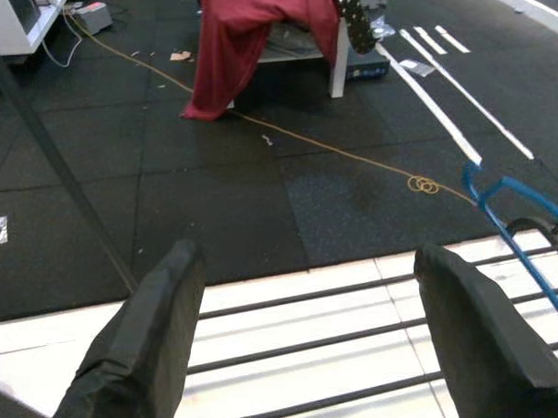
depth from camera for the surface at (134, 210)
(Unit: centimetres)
104.4 centimetres or so.
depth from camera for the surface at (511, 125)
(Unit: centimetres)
137.4 centimetres or so.
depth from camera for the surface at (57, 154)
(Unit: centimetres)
50.9 centimetres or so.
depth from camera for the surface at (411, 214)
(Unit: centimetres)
106.8 centimetres or so.
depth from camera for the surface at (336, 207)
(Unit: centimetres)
107.4 centimetres or so.
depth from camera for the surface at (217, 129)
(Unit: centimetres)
129.5 centimetres or so.
